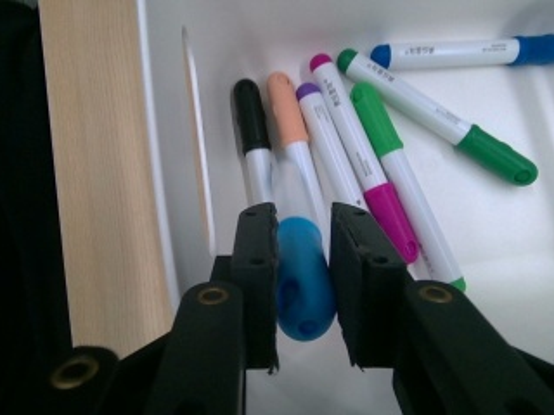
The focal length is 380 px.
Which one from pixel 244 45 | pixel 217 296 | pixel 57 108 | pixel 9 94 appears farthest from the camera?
pixel 9 94

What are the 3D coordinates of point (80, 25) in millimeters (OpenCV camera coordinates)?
(-131, -122, 248)

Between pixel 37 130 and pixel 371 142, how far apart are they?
24.0 cm

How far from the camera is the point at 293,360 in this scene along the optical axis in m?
0.217

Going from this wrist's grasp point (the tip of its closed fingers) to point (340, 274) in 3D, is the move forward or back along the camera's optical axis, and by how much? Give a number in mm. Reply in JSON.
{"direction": "back", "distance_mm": 23}

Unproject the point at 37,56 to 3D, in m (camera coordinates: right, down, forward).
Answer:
(-0.193, -0.122, 0.298)

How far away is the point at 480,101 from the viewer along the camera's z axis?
0.241 m

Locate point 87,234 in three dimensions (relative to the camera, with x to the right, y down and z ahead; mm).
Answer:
(-115, 16, 226)

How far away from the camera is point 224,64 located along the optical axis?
21.6cm

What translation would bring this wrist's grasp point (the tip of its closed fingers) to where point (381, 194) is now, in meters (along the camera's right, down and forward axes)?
(0.052, -0.014, 0.102)

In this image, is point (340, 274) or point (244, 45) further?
point (244, 45)

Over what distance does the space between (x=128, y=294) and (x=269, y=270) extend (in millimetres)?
174

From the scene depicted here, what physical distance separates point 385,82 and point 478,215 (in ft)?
0.327

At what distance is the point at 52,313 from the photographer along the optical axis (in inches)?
9.81

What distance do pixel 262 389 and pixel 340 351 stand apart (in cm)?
5.0

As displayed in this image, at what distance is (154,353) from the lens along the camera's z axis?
0.066 meters

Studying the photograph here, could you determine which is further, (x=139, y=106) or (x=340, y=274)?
(x=139, y=106)

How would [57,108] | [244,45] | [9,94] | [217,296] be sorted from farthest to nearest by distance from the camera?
[9,94] > [57,108] > [244,45] > [217,296]

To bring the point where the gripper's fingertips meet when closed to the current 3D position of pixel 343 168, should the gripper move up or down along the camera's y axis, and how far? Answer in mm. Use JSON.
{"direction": "up", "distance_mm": 29}

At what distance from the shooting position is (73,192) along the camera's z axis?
0.230 m

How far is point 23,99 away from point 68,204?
4.54 inches

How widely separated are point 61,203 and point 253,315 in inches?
7.92

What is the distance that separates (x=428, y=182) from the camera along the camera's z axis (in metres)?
0.234

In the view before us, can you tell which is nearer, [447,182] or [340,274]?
[340,274]

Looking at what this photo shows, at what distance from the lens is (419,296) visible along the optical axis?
2.74 inches

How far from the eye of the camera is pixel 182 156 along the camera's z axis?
0.341 feet

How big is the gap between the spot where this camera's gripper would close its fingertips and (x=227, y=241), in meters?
0.119
